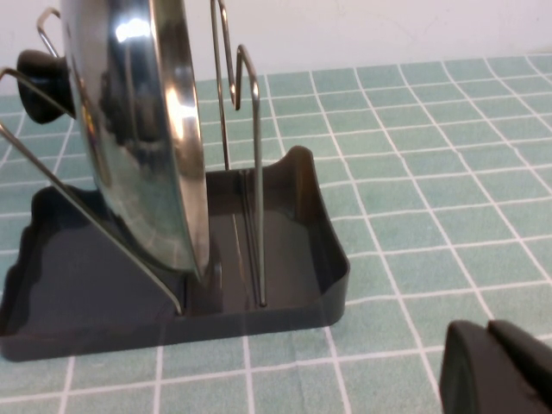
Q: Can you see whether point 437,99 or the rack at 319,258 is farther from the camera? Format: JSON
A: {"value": "point 437,99"}
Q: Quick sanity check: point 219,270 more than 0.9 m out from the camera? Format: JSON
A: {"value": false}
